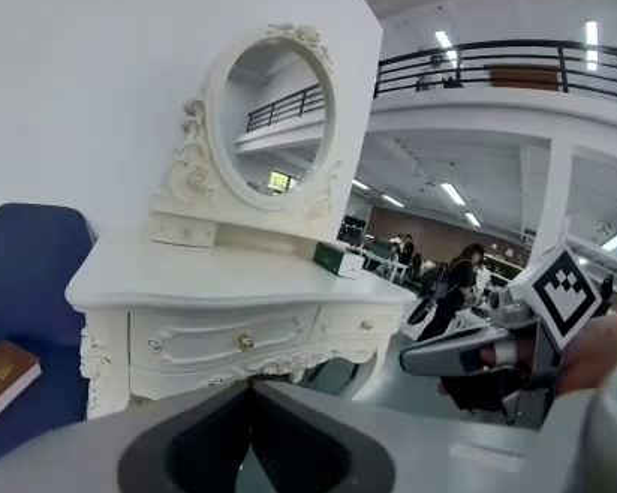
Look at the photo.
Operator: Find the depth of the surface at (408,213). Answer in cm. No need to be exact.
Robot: 710 centimeters.
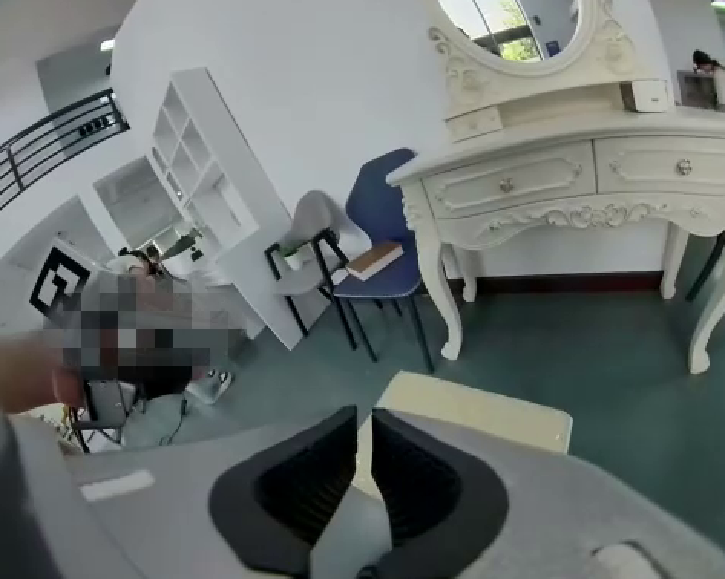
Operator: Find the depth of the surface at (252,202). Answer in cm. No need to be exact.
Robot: 128 centimeters.
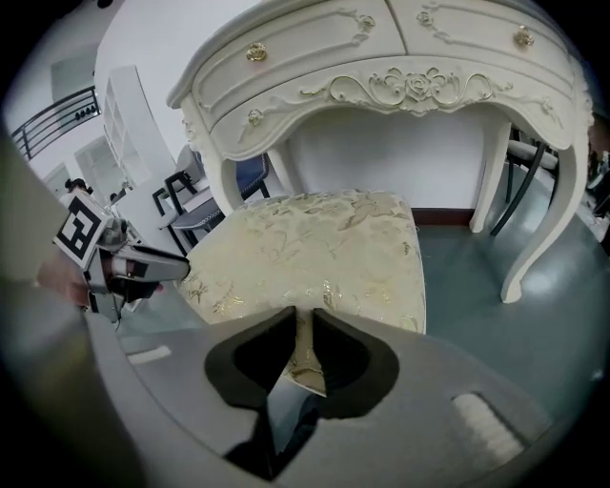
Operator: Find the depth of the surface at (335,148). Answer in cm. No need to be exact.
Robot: 56 centimeters.
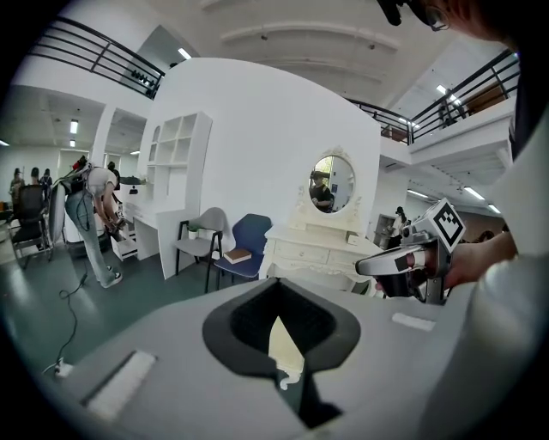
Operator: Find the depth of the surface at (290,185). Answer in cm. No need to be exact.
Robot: 124 centimeters.
